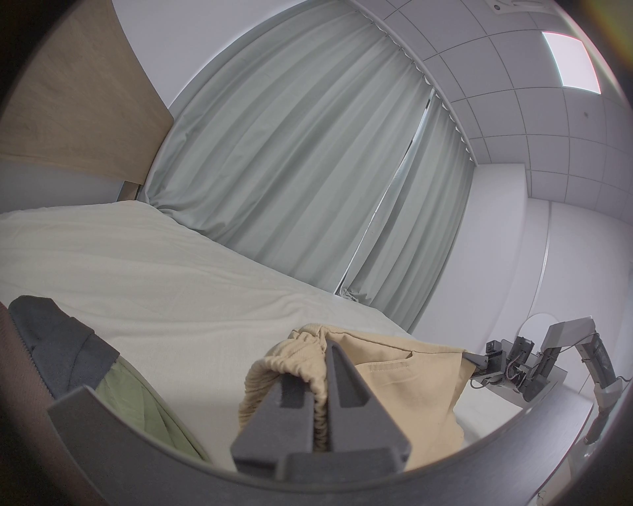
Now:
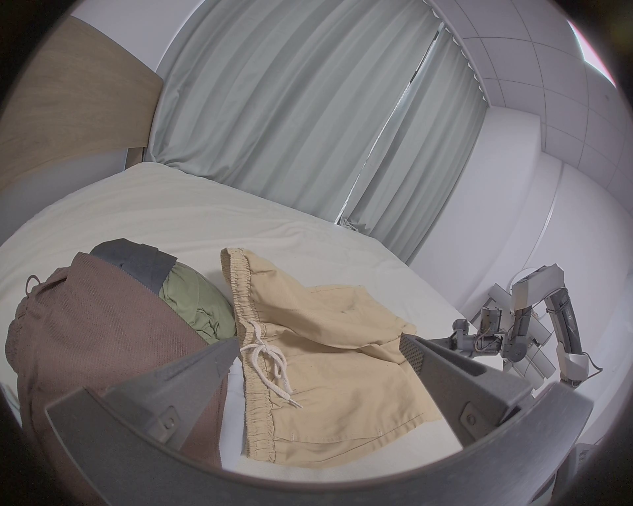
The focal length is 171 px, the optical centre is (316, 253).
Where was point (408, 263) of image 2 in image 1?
[411, 332]
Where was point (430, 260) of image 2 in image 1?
[433, 327]
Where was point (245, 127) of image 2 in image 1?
[247, 184]
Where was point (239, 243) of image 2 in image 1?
[225, 330]
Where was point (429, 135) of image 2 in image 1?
[426, 201]
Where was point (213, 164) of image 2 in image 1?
[209, 219]
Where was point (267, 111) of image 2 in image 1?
[272, 171]
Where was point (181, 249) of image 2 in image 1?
[135, 332]
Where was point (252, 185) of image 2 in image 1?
[247, 247]
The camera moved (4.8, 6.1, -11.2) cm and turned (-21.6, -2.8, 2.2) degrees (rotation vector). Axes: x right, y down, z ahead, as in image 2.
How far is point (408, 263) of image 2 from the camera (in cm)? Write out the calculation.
Match in image 1: (411, 332)
Lens distortion: too large to triangulate
Depth by eye ≈ 215.9 cm
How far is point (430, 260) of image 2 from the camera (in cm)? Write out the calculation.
Match in image 1: (433, 327)
Lens distortion: too large to triangulate
Depth by eye ≈ 196.5 cm
